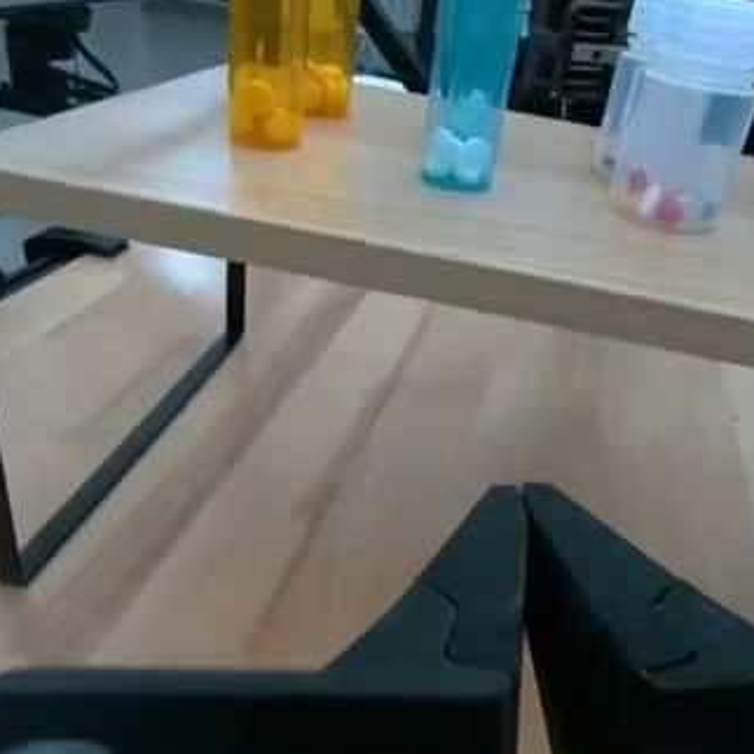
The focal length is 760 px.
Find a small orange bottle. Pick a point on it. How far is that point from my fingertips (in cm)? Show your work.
Where the fingertips would meet: at (519, 511), depth ~ 10.9 cm
Small orange bottle: at (270, 19), depth ~ 21.4 cm
Ahead = object depth - fingertip depth = 21.4 - 10.9 = 10.5 cm
Right of the fingertips ~ -6.0 cm
Down from the fingertips ~ -12.1 cm
Distance = sqrt(ahead**2 + right**2 + down**2) = sqrt(10.5**2 + (-6.0)**2 + (-12.1)**2) = 17.1 cm
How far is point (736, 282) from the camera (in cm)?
19.1
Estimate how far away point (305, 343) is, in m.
0.436
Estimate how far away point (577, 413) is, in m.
0.418
